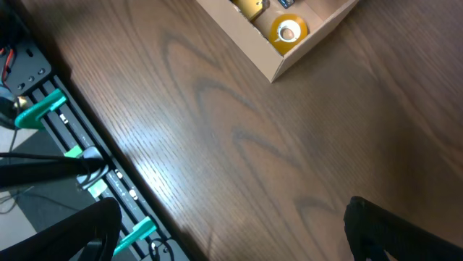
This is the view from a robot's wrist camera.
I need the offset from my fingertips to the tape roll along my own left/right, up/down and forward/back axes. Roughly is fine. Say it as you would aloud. Right: four inches / up: two inches / forward: twelve inches
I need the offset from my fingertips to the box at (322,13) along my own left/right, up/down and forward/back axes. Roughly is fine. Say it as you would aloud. Right: six inches / up: three inches / forward: thirteen inches
